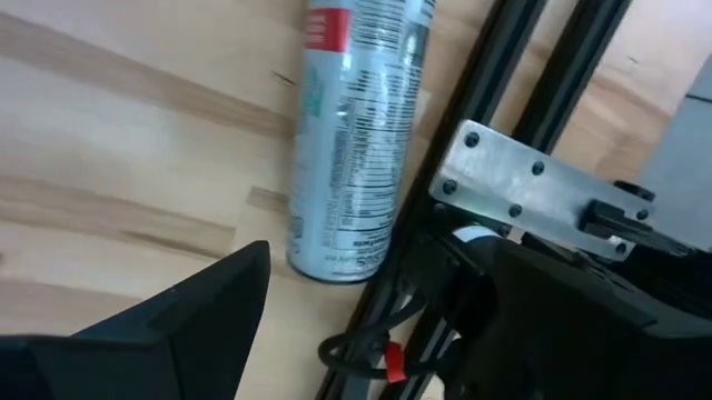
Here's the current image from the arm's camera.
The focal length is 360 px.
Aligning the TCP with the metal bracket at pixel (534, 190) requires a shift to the right.
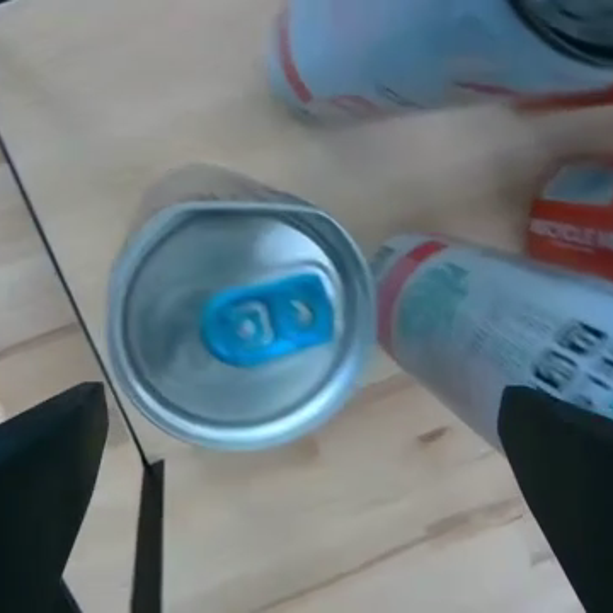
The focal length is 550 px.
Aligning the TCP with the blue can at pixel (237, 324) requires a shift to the left.
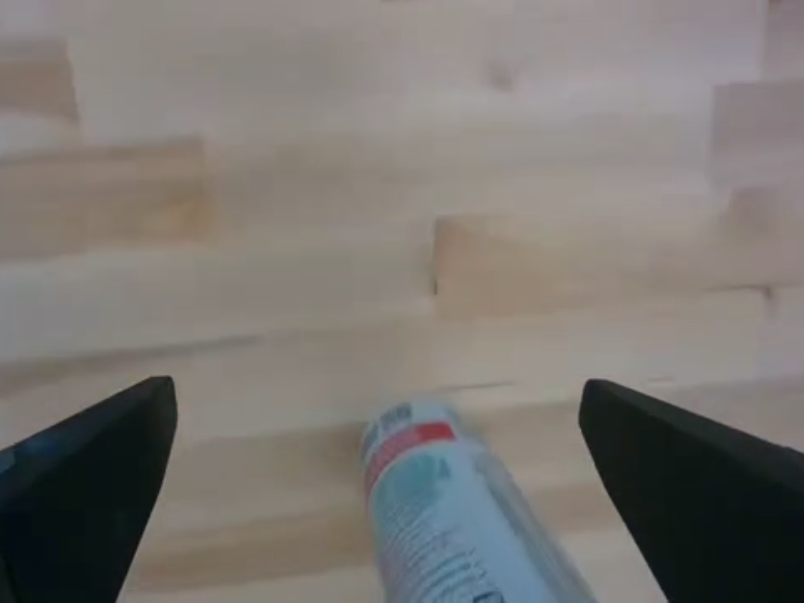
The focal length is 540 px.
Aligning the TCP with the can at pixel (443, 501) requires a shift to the right.
